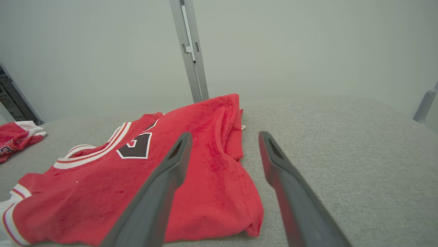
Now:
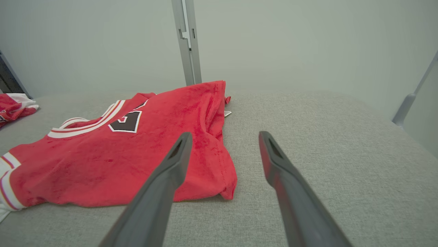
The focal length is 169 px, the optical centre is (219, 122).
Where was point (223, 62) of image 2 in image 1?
[229, 73]
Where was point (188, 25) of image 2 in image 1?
[191, 39]
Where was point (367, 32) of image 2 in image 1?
[378, 30]
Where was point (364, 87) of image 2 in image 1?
[381, 87]
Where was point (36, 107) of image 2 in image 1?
[43, 134]
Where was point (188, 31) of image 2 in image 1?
[192, 45]
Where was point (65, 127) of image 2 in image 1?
[71, 156]
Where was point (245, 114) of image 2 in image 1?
[259, 128]
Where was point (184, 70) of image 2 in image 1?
[190, 84]
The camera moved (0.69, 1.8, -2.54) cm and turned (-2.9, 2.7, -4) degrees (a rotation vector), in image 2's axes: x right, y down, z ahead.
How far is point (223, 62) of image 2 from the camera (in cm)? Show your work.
In image 1: (229, 73)
Lens distortion: small
Without the rotation = (229, 73) rotated by (2.9, -2.7, 4) degrees = (225, 64)
Parallax in x = 225 - 223 = 2 px, too small to triangulate
Estimated depth ~ 72.2 cm
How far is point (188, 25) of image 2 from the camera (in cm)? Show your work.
In image 1: (191, 39)
Lens distortion: small
Without the rotation = (191, 39) rotated by (2.9, -2.7, 4) degrees = (188, 25)
Parallax in x = 188 - 188 = 0 px, too small to triangulate
Estimated depth ~ 65.9 cm
